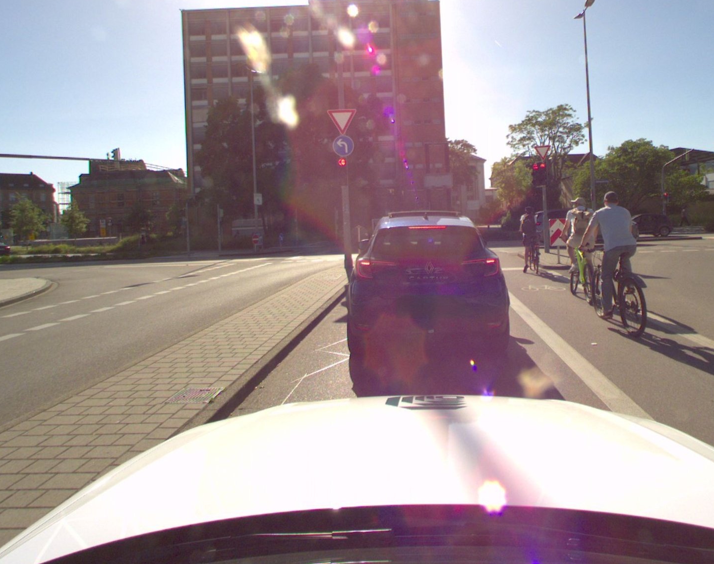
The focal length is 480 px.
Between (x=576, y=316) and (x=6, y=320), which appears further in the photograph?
(x=6, y=320)

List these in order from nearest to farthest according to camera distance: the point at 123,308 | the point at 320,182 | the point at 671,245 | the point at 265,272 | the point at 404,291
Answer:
the point at 404,291 < the point at 123,308 < the point at 265,272 < the point at 671,245 < the point at 320,182

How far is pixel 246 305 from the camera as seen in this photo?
27.6 ft

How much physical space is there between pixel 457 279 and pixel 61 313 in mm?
8364

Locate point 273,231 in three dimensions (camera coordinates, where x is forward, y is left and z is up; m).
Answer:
(66.85, 10.94, 6.95)

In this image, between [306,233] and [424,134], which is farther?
[424,134]

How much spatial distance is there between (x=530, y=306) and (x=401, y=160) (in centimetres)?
7277

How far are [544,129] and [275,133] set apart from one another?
36.4 metres

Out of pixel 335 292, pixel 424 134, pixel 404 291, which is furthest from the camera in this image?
pixel 424 134

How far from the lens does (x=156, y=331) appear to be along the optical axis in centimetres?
745

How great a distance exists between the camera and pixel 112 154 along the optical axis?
1114 inches

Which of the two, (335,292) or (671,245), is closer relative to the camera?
(335,292)

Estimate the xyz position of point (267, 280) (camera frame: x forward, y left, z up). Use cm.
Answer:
(1318, 228, 11)

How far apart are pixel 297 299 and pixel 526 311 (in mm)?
3911

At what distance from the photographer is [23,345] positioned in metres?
7.46

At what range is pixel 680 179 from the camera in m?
40.9

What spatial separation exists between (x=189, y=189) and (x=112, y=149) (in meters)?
56.3

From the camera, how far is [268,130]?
50.4 metres

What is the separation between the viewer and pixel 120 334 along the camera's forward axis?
24.6ft

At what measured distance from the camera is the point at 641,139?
42.2 m

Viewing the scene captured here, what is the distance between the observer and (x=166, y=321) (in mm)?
8206

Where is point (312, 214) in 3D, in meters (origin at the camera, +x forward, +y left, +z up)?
(52.41, 4.60, 7.29)

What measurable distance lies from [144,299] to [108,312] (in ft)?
5.62
